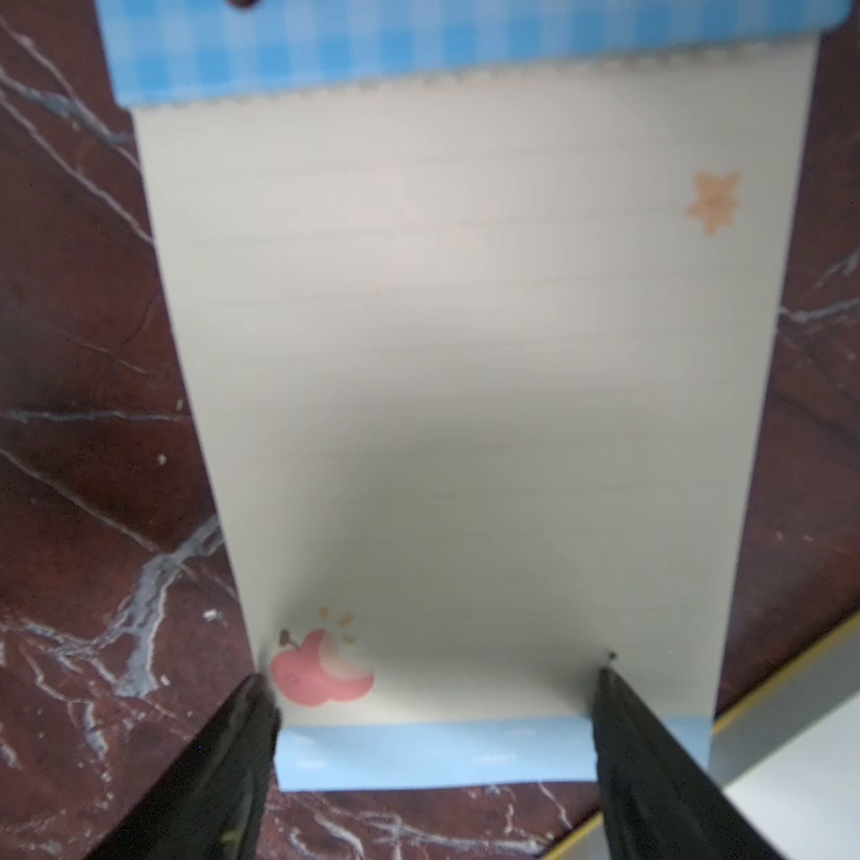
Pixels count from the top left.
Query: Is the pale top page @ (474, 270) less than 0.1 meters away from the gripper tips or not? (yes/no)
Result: yes
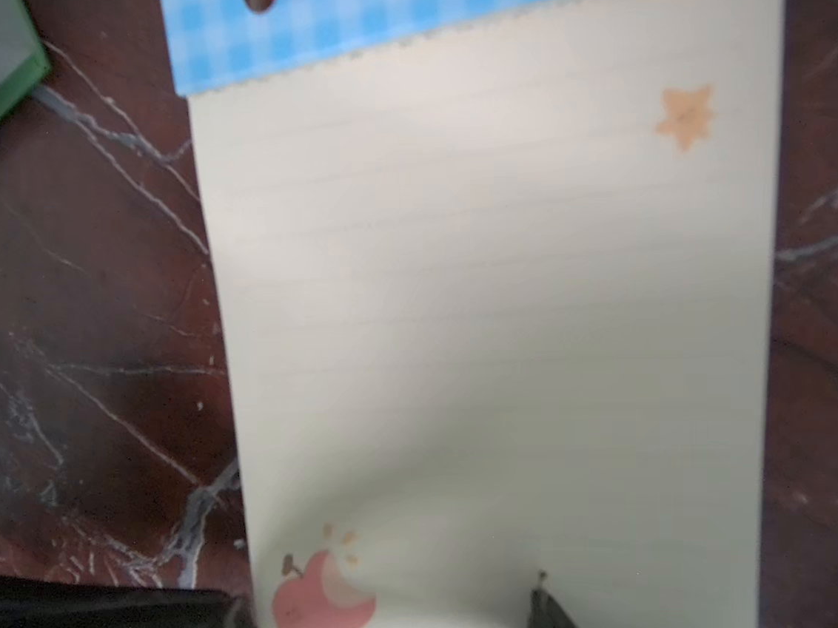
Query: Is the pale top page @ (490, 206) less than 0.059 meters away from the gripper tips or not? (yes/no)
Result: no
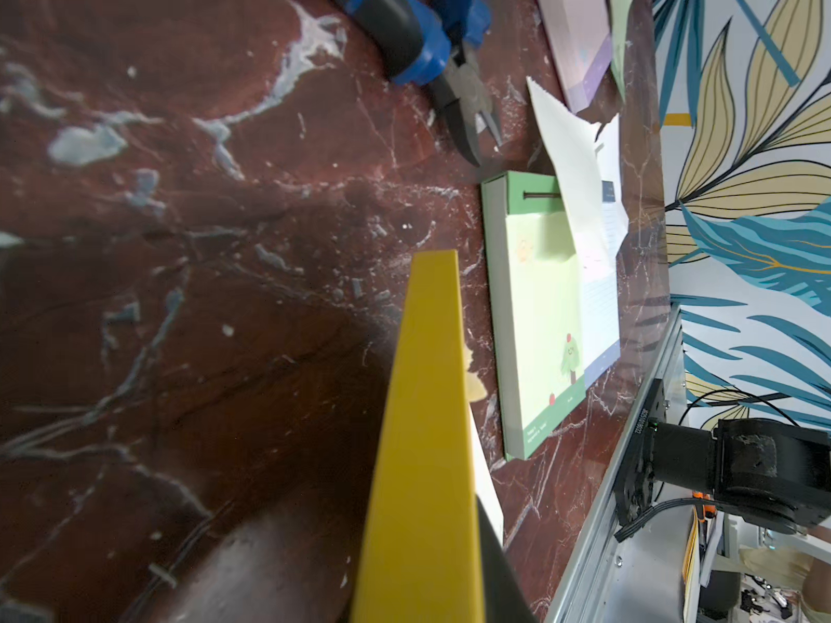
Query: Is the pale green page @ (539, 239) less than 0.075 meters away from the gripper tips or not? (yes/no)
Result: no
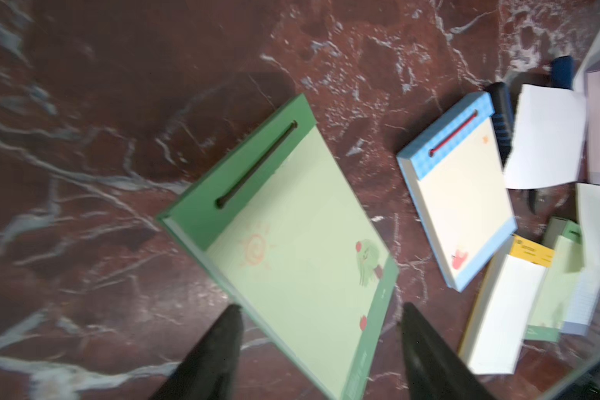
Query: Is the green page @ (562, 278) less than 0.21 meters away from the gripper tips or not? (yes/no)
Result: no
